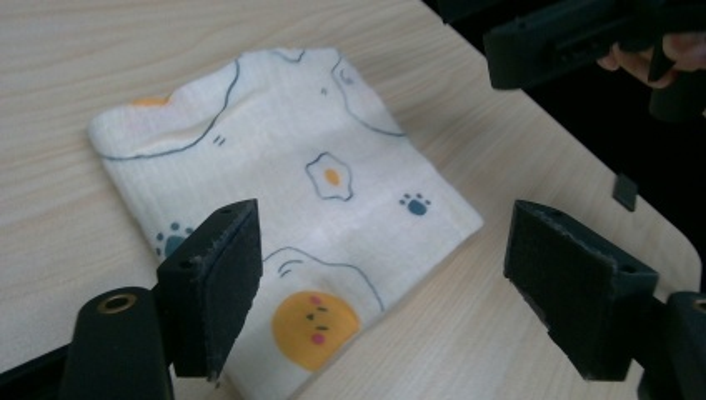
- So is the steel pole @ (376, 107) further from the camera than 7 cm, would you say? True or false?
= Can't see any steel pole.
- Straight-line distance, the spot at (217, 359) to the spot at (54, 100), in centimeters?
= 17.0
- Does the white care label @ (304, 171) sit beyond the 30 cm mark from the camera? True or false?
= Can't see any white care label.
